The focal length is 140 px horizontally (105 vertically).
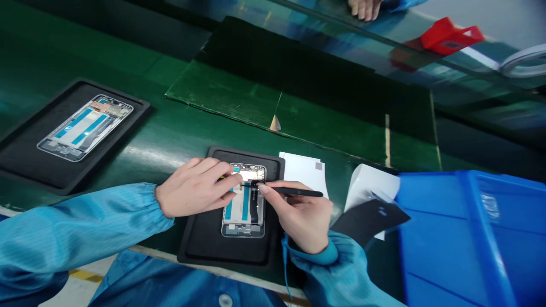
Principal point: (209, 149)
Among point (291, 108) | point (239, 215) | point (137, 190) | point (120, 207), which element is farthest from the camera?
point (291, 108)

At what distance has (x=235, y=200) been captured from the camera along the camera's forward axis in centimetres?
24.3

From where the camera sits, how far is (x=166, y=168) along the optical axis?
0.256 metres

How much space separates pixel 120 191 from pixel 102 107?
0.207 metres

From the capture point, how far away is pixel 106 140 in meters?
0.240

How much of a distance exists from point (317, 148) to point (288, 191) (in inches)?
7.31

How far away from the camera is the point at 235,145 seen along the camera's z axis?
289 millimetres

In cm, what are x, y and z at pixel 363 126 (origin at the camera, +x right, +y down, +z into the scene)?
(38.6, -7.8, 33.8)

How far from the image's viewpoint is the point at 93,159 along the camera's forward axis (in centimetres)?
22.6

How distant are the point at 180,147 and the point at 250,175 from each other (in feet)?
0.507

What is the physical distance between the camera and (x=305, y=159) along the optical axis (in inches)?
11.82

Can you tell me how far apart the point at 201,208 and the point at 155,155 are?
153 millimetres

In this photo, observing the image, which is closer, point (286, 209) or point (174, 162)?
point (286, 209)

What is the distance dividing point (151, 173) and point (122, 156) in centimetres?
6.9

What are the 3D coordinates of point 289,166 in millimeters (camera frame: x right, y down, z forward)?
(172, 45, 291)

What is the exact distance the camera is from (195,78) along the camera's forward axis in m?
0.308

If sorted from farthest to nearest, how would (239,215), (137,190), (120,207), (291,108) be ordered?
(291,108)
(239,215)
(137,190)
(120,207)

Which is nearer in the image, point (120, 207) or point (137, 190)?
point (120, 207)

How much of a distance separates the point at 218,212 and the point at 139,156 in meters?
0.198

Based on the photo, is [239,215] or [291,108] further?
[291,108]

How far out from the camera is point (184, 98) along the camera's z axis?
0.288 meters

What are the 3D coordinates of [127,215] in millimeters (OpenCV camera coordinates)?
(-95, 100, 156)

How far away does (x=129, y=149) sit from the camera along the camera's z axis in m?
0.260
